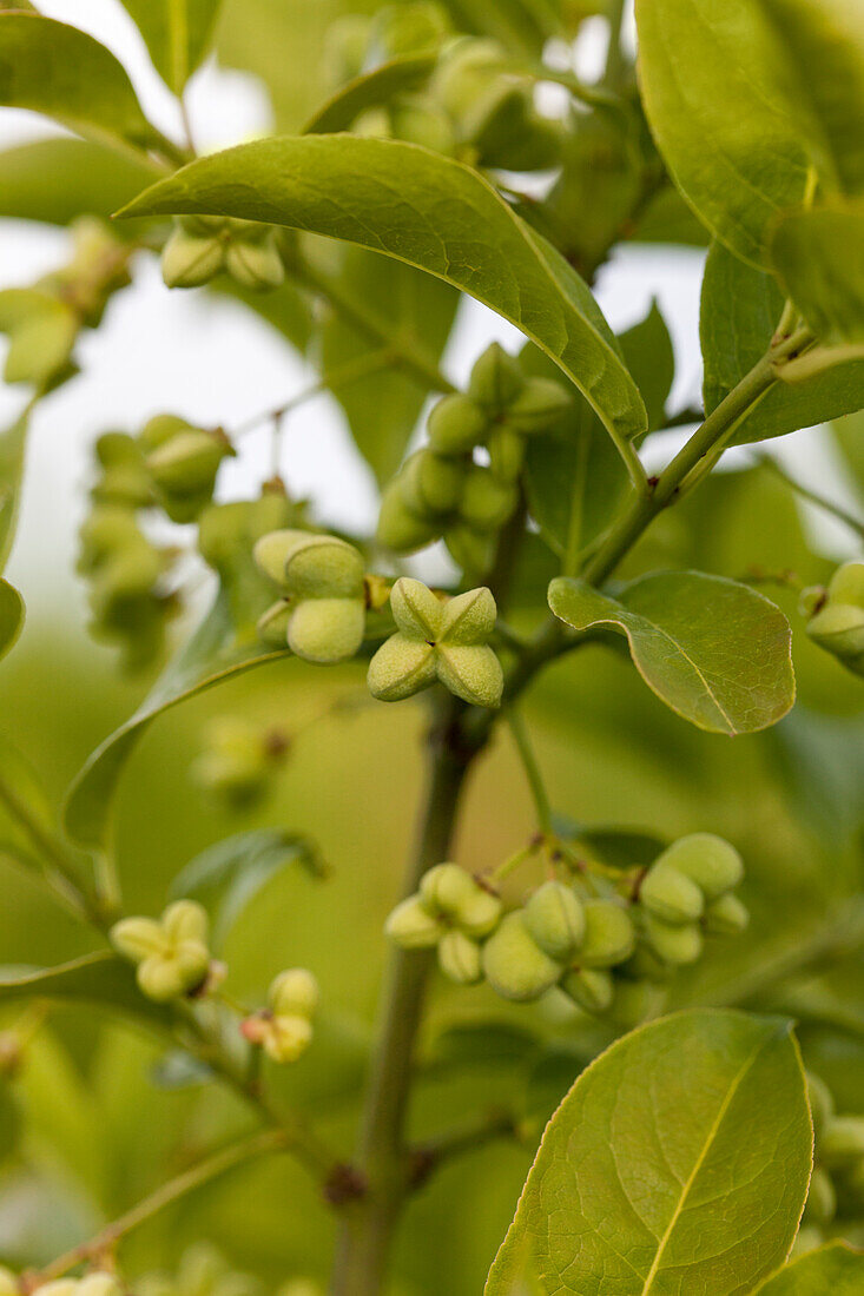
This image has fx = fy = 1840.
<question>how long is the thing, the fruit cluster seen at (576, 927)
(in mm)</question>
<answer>I make the fruit cluster seen at (576, 927) about 39 mm.</answer>
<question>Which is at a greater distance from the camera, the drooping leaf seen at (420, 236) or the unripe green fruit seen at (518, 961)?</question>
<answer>That would be the unripe green fruit.</answer>
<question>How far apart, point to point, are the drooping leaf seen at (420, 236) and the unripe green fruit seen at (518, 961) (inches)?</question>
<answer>They're about 3.1 in apart.</answer>
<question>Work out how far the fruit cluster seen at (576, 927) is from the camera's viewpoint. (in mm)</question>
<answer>Looks like 195 mm.</answer>
